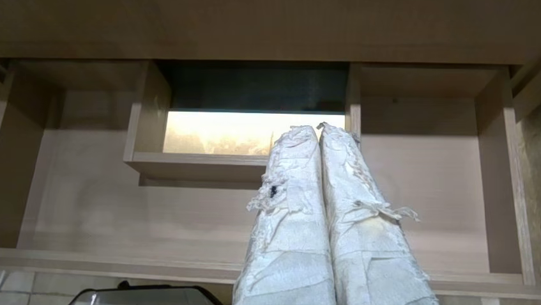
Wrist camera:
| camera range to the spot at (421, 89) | 0.777 metres |
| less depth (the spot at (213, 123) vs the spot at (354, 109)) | the spot at (354, 109) |
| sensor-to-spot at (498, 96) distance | 0.700 metres |
